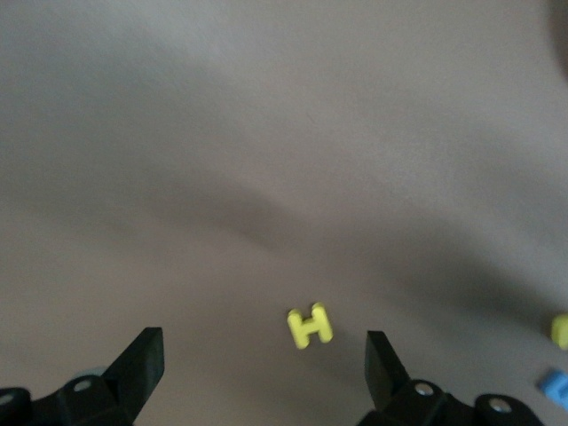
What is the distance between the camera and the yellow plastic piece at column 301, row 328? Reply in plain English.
Approximately 27.9 centimetres.
